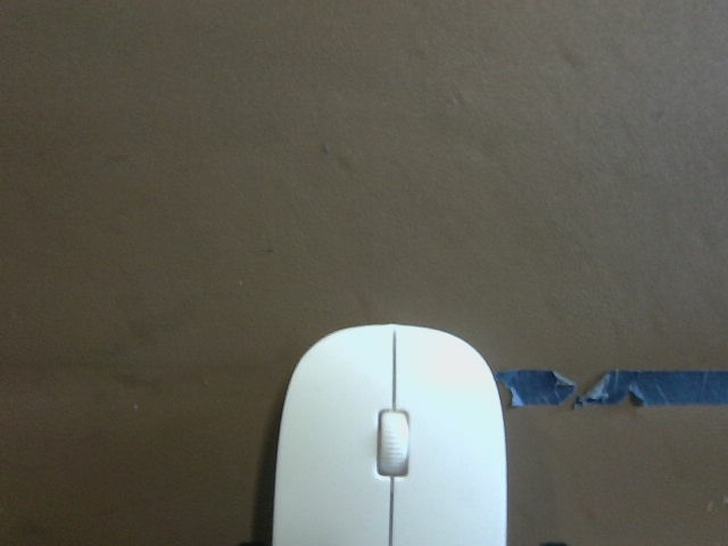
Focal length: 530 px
Question: Determine the distance from the spot at (241,159) to the spot at (722,27). Answer in inches. Return JSON.
Answer: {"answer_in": 5.3}

Question: What's the distance to the spot at (253,360) from the camera position? Answer in inches. Return JSON.
Answer: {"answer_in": 5.8}

Question: What's the distance to the spot at (241,159) from the camera position? Answer in inches. Return JSON.
Answer: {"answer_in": 5.7}

Question: What's the camera's distance to the spot at (627,265)? Answer in inches. Return JSON.
Answer: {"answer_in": 5.7}

Question: What is the Euclidean distance between the spot at (253,360) and the spot at (413,54)? Answer in inches. Return JSON.
Answer: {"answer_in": 3.7}

Question: If I'm looking through this camera, how far away is the spot at (283,439)? Answer in inches. Return JSON.
Answer: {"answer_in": 5.0}

Question: how far is the spot at (627,265) from the spot at (283,439) in real life
Answer in inches. Return JSON.
Answer: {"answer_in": 4.0}

Question: What's the depth to the spot at (370,197)? Answer in inches. Return JSON.
Answer: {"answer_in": 5.7}

